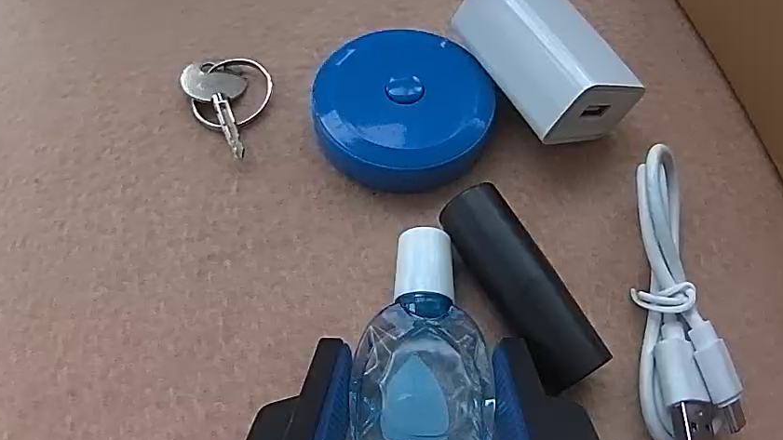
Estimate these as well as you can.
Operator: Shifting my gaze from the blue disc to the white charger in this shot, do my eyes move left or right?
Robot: Right
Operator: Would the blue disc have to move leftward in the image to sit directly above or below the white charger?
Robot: No
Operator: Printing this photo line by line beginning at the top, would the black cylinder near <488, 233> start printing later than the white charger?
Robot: Yes
